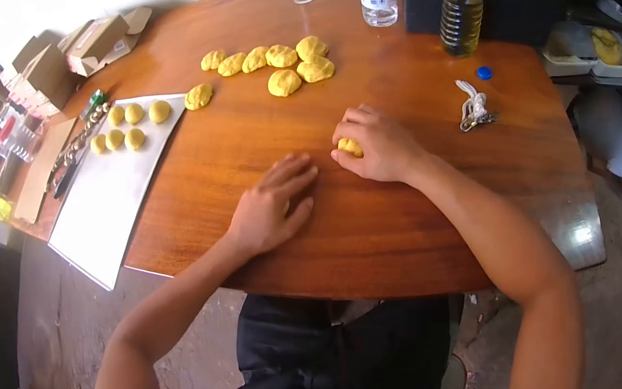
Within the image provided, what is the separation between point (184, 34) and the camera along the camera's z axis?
2.352ft

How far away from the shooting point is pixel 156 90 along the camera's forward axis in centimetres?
63.5

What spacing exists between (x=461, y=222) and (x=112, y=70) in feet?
3.60

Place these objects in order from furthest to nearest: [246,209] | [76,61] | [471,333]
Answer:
1. [471,333]
2. [76,61]
3. [246,209]

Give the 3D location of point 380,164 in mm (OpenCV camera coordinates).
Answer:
(90, -38, 372)

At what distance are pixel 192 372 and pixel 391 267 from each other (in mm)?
1161

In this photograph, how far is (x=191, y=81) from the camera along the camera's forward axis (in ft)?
2.00

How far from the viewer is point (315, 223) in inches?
15.58

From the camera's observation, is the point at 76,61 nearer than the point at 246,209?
No

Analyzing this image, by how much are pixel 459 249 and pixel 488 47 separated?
1.466 feet

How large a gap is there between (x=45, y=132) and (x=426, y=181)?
1309 mm

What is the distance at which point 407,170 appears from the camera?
1.173ft

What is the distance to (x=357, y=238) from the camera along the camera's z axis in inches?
14.85

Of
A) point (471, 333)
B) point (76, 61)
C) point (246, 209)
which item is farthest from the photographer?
point (471, 333)

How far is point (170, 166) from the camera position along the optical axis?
1.689ft

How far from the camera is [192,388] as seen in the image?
3.303 feet

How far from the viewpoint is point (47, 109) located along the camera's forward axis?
79.2cm

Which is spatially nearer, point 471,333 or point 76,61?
point 76,61

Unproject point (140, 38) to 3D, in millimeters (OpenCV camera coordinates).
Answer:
(-627, -551, 817)

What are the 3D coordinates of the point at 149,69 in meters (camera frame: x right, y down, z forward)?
(-0.475, -0.354, 0.700)

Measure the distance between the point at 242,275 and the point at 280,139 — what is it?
225 millimetres

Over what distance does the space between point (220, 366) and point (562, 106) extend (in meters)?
1.39
